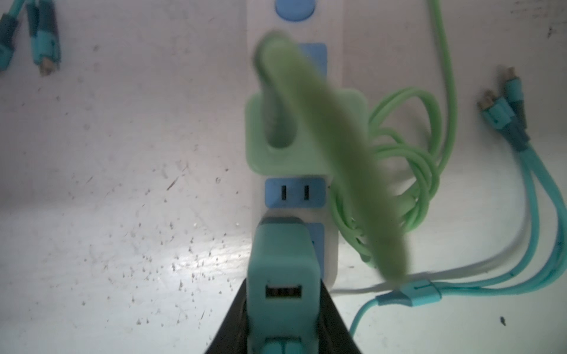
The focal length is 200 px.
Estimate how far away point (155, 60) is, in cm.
13.0
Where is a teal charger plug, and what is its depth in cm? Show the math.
Pixel: (284, 270)
Opposite edges: (246, 285), (320, 285)
Span in pixels = 320 - 246 = 74 px
Real span ≈ 2.5 cm
Distance = focal length * real span / span in pixels = 200 * 2.5 / 74 = 6.8 cm
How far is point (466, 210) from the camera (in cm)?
14.3
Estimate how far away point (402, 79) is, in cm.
13.3
